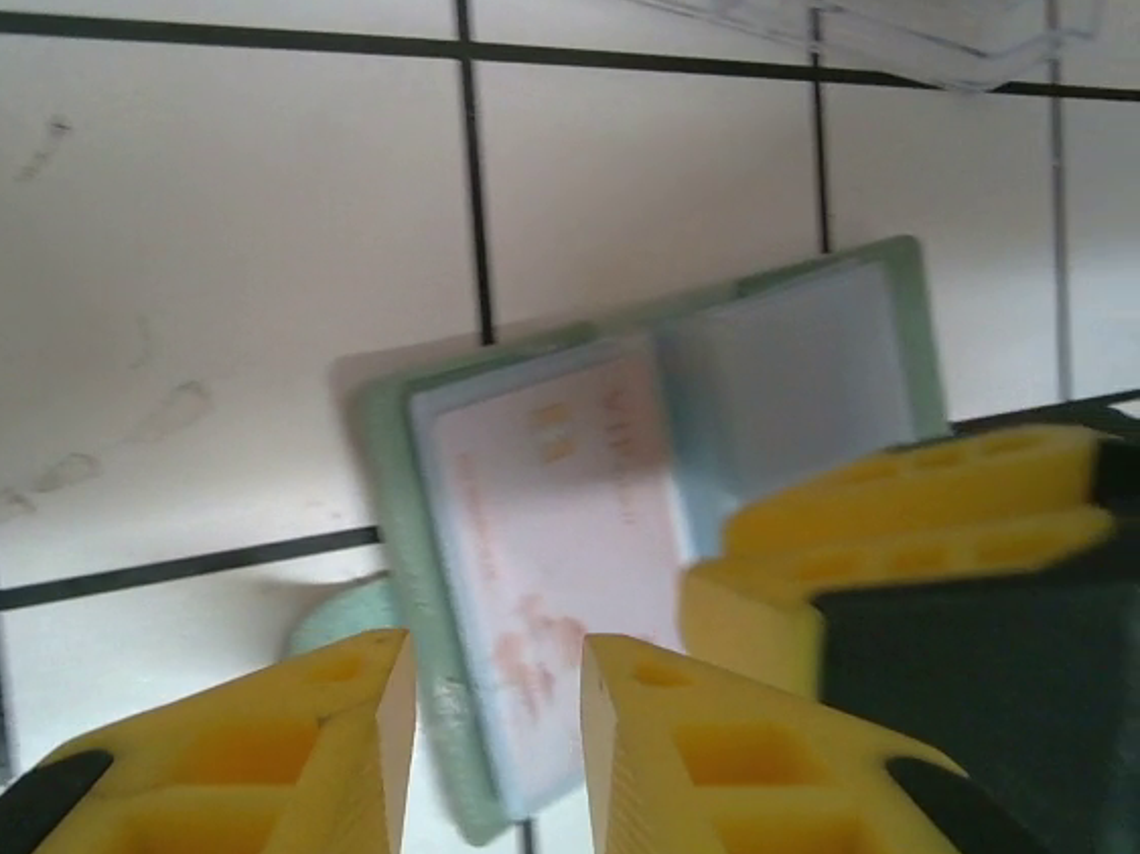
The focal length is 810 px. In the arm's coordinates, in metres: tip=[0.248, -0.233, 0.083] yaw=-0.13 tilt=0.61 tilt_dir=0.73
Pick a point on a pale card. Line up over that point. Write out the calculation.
Pale card: at (542, 577)
Spot straight below the gripper: (342, 542)
Error right in the image ≈ 0.046 m
Error up in the image ≈ -0.012 m
Image right, in the arm's axes = (cos(yaw), sin(yaw)) = (cos(-0.13), sin(-0.13)) = (0.992, -0.130)
Image up, in the arm's axes = (-sin(yaw), cos(yaw)) = (0.130, 0.992)
Move = error right × image right + error up × image up = 0.046 × (0.992, -0.130) + (-0.012) × (0.130, 0.992) = (0.044, -0.018) m
Goal = tip + move = (0.248, -0.233) + (0.044, -0.018) = (0.292, -0.251) m
Distance to move = √(0.044² + (-0.018)²) = 0.048 m
Lined up before the move (within 0.02 m)? 0.048 ≥ 0.02, so no
